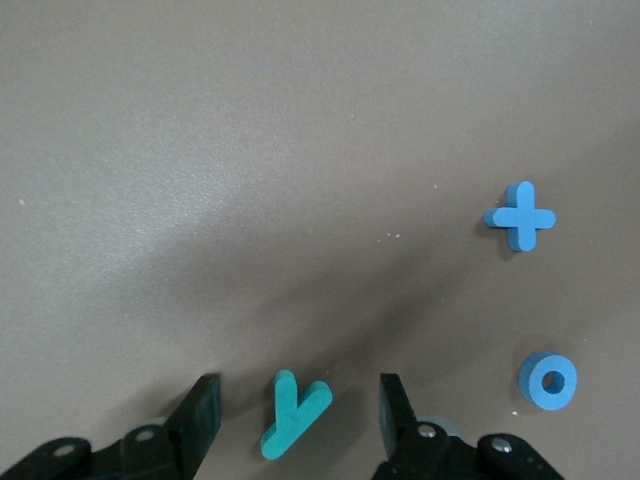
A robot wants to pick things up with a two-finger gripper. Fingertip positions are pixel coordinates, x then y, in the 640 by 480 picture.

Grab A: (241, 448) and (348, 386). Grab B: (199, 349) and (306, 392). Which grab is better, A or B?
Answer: A

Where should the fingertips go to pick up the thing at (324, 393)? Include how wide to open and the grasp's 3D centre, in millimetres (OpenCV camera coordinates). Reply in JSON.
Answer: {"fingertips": [[240, 389], [343, 428]], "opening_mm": 46, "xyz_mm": [-12, 67, 157]}

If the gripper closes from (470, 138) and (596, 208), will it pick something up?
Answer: No

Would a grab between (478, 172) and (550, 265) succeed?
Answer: Yes

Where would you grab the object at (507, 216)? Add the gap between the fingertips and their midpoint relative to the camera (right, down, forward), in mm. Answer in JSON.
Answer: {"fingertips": [[449, 187], [577, 254]], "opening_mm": 72, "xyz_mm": [87, -10, 174]}

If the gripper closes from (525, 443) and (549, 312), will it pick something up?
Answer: Yes

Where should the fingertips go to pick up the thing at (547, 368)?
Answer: [[523, 426], [563, 330]]

